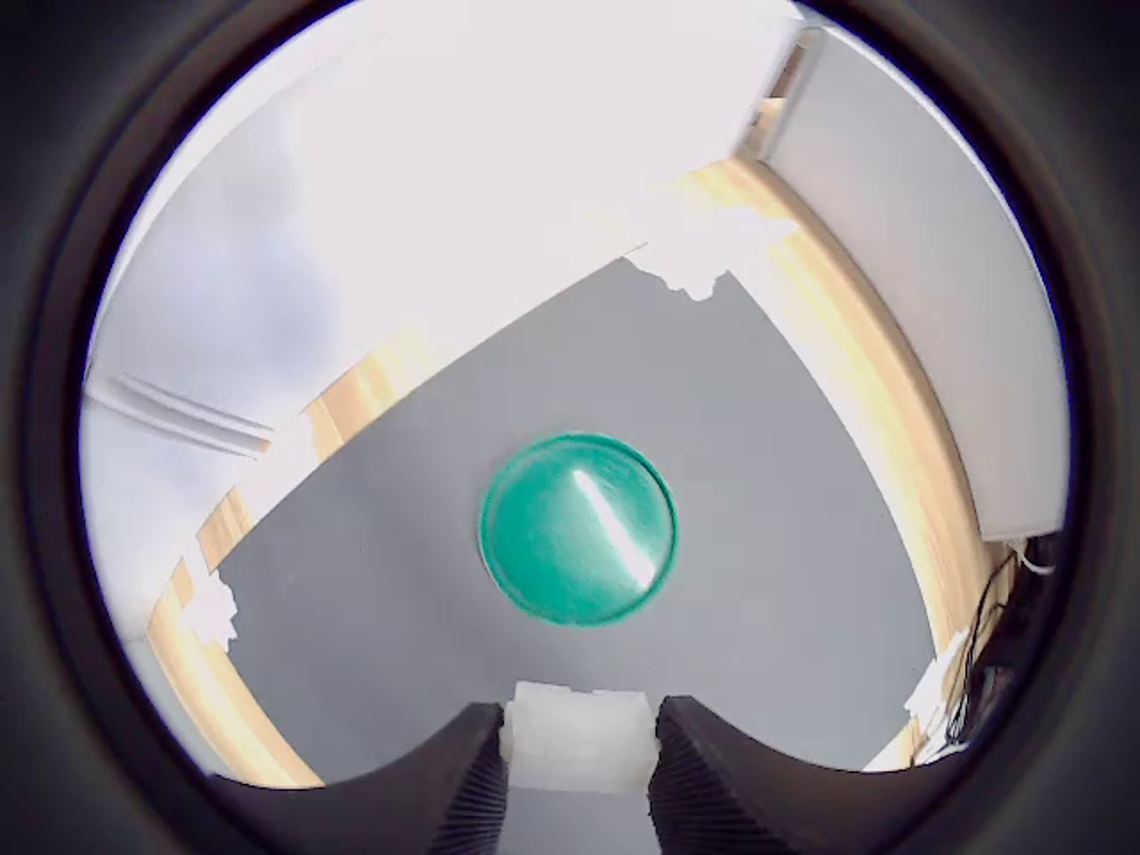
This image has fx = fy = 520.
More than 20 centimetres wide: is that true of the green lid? No.
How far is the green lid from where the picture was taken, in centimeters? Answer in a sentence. Looking through the camera, the green lid is about 22.2 centimetres away.
